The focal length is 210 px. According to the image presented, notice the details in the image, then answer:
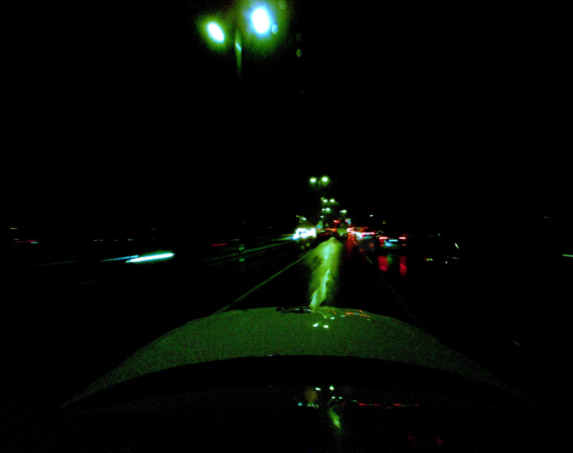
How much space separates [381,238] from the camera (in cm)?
1439

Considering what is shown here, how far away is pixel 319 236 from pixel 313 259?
2380 cm

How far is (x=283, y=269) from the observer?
8.05m

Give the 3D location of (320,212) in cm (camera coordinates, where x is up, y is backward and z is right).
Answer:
(216, -3730, 526)

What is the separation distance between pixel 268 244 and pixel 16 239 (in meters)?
27.5

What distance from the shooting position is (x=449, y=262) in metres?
4.31

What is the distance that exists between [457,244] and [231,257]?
6.71 metres

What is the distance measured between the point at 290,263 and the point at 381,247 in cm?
842

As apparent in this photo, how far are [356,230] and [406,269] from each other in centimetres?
3514

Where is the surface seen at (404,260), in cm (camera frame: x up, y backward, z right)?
(-163, -1000, 534)

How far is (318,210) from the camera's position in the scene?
37443 millimetres

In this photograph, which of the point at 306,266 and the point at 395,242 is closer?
the point at 306,266

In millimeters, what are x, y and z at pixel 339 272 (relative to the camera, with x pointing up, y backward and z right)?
(-1616, -7489, 1699)

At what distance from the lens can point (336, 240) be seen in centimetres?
3508

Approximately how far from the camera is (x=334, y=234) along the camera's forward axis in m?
35.2

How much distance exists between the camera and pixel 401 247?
1511 centimetres

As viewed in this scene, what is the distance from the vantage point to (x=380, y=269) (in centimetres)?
800

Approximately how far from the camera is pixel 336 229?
35.1 m

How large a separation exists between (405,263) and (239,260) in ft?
23.0
